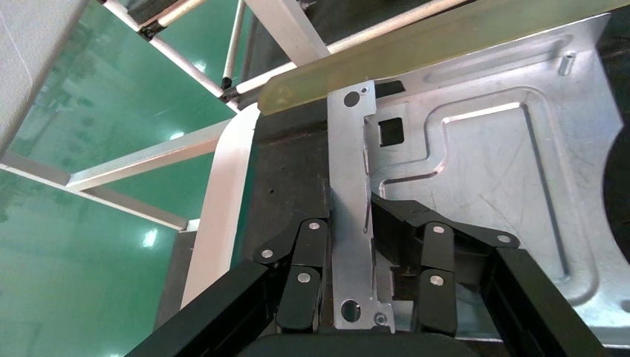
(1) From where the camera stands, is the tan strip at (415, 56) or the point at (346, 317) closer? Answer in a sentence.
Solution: The tan strip at (415, 56) and the point at (346, 317) differ in depth, and the closer of them is the point at (346, 317).
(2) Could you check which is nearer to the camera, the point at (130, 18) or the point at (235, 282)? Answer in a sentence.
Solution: Of the point at (130, 18) and the point at (235, 282), the camera is closer to the point at (235, 282).
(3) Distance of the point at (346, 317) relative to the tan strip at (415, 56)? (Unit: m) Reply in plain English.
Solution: Straight-line distance, the tan strip at (415, 56) to the point at (346, 317): 0.153 m.
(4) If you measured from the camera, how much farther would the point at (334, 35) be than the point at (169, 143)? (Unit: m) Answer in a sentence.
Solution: The depth of the point at (334, 35) exceeds that of the point at (169, 143) by 0.392 m.
